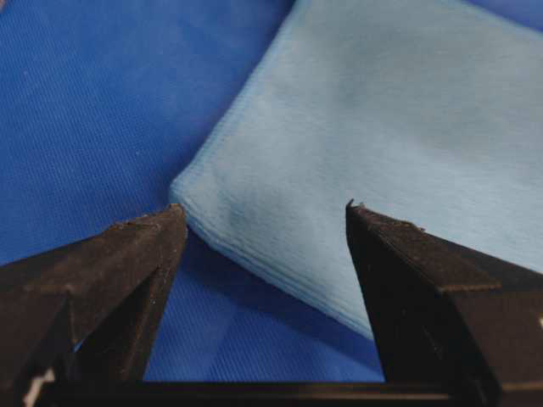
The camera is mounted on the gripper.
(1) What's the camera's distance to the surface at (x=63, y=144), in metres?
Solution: 0.212 m
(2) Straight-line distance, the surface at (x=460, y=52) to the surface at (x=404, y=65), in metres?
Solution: 0.025 m
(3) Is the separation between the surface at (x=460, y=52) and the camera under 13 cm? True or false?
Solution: False
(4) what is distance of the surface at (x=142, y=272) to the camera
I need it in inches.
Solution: 5.0 in
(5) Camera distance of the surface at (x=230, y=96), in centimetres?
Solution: 22.4 cm
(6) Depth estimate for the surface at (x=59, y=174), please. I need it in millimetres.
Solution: 207 mm
